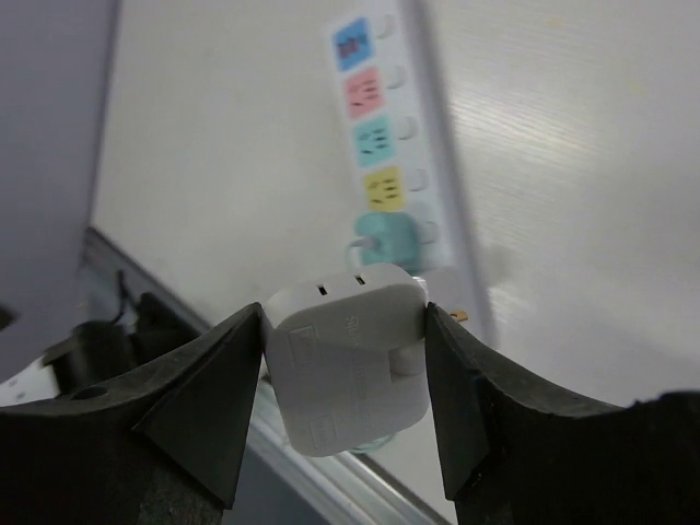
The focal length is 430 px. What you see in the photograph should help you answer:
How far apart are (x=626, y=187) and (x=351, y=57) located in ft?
0.761

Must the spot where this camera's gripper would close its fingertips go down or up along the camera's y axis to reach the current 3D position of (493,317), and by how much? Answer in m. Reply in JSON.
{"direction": "down", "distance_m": 0.027}

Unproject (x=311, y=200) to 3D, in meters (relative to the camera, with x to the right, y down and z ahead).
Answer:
(-0.048, -0.060, 0.435)

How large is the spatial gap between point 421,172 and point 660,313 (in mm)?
187

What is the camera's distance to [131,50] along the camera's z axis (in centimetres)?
60.1

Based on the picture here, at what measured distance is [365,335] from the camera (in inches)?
5.37

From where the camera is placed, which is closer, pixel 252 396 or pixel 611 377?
pixel 252 396

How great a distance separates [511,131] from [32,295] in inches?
29.83

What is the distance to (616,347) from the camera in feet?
0.957

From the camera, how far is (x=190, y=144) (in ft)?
1.775

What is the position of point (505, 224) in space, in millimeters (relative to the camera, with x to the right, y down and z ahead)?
(112, -27, 328)

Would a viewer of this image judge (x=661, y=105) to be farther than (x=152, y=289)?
No

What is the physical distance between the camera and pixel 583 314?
302 mm

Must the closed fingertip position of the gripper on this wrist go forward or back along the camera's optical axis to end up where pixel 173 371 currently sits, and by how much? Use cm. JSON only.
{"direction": "back", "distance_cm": 6.3}

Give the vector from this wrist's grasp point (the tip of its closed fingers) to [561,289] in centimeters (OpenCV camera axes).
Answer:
(15.2, 0.2, 15.9)

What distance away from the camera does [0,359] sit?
69.3 cm

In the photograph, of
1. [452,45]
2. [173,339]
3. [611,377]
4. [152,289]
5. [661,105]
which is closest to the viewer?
[661,105]

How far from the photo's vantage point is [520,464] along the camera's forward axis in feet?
0.191

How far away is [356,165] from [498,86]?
0.415 feet

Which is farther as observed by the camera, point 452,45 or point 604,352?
point 452,45

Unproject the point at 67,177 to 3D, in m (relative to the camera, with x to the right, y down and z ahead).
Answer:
(-0.450, -0.127, 0.656)

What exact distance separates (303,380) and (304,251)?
315mm

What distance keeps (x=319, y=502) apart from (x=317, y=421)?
0.384 meters

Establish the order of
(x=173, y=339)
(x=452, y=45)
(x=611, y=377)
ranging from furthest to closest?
(x=173, y=339) → (x=452, y=45) → (x=611, y=377)

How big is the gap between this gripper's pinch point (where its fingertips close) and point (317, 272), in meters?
0.291

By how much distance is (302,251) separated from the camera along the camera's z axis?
0.447 m

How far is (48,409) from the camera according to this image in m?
0.058
